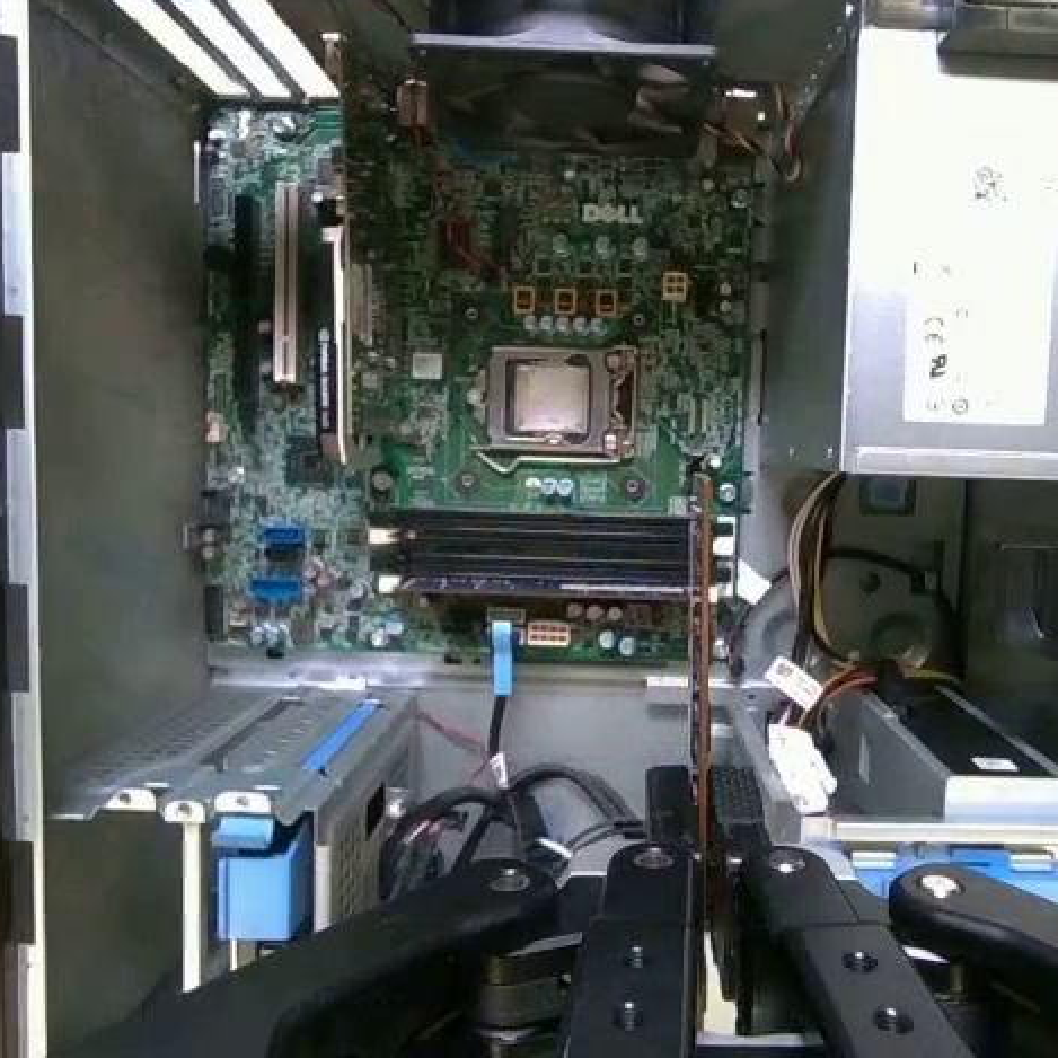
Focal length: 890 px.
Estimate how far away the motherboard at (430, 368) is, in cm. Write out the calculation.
True size ≈ 24.4 cm
Endpoints: (207, 361), (746, 380)
Size in pixels = sqrt((746 - 207)^2 + (380 - 361)^2) = 539 px
Distance = focal length * true size / size in pixels = 890 * 24.4 / 539 = 40.3 cm
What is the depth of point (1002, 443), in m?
0.266
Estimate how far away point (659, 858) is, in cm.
12.3
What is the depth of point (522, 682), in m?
0.432
